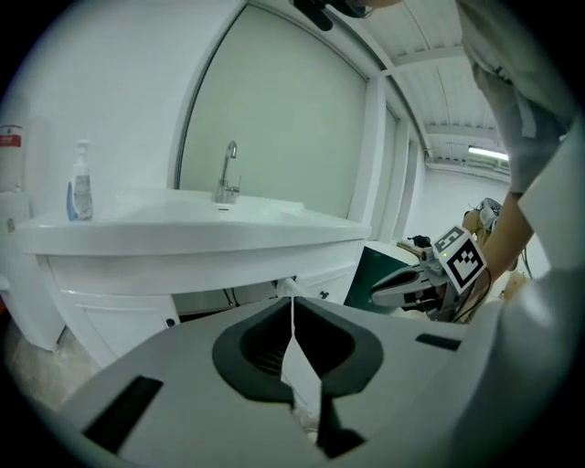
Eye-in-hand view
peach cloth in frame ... N
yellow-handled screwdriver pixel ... No yellow-handled screwdriver visible
